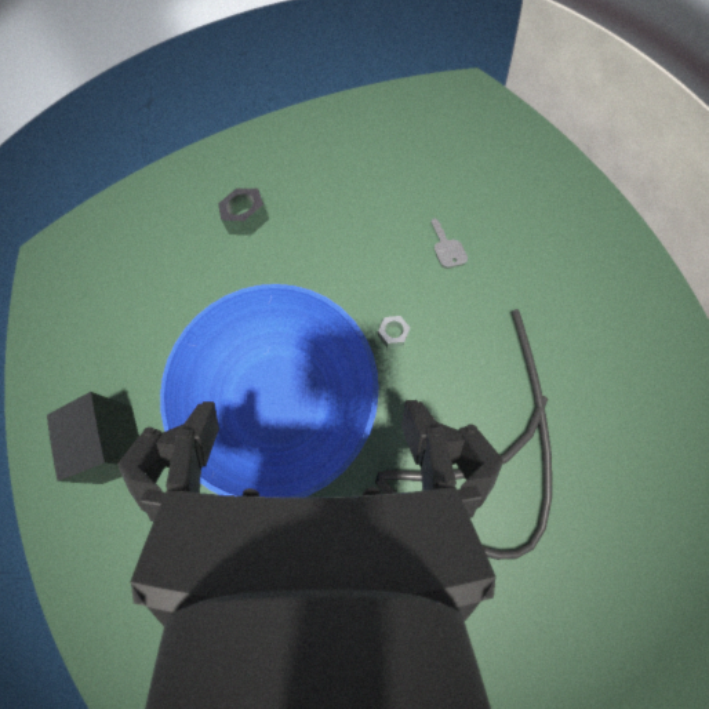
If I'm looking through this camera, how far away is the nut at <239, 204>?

Looks like 30.2 cm.

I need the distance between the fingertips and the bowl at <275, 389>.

8.9 cm, roughly.

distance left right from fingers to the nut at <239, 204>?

6.4 cm to the left.

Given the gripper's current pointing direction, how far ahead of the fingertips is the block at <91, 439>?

The block at <91, 439>: 2.8 cm.

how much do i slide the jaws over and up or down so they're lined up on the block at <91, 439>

I'd say 14.4 cm to the left and 4.5 cm down.

